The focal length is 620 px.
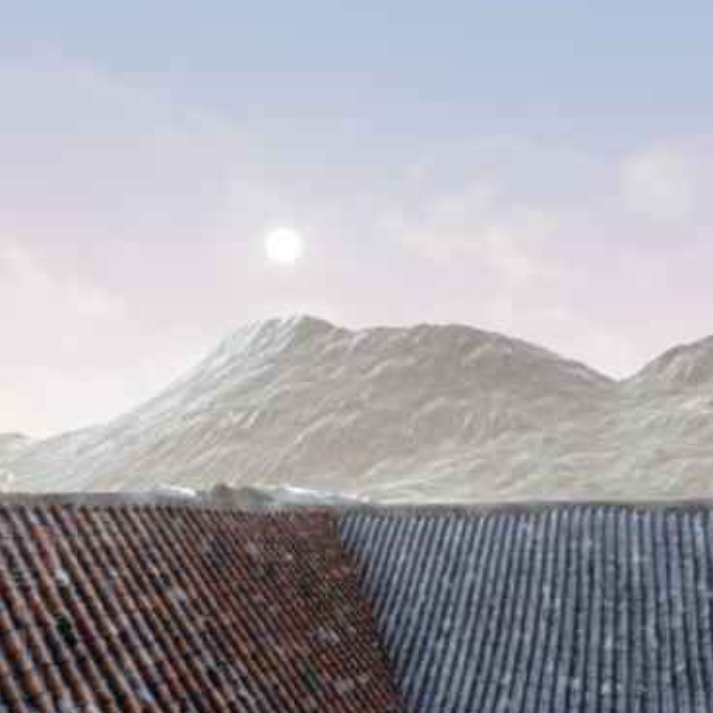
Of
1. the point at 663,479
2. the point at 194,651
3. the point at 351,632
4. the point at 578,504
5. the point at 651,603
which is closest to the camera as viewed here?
the point at 194,651

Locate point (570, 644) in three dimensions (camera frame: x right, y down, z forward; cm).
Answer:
(303, 407, 817)

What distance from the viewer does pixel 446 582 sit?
985cm

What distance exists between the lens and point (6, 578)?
606 cm

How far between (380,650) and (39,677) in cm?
516

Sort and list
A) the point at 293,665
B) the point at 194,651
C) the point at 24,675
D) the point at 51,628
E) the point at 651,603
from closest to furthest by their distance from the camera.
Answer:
the point at 24,675 → the point at 51,628 → the point at 194,651 → the point at 293,665 → the point at 651,603

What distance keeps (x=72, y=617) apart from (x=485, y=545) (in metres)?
6.33

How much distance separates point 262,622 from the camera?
7979 mm

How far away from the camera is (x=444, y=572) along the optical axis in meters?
10.1

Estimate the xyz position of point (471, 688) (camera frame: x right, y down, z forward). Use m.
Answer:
(1.64, 4.64, 8.23)

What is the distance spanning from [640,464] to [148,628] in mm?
75171

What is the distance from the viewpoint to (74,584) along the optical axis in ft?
21.6

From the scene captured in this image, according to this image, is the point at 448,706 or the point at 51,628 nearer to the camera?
the point at 51,628

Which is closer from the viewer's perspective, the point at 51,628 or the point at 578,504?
the point at 51,628

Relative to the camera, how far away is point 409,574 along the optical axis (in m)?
10.3

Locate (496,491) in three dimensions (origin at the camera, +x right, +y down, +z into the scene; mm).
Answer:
(16683, 15992, 69682)

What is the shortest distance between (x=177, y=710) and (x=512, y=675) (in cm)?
452

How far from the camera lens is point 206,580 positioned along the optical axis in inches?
311

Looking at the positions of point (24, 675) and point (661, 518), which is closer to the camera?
point (24, 675)

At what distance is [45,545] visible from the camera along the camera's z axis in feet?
22.0

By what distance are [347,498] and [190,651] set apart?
22506 mm

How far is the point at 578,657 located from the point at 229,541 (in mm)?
5137

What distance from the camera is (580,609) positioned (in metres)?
8.57
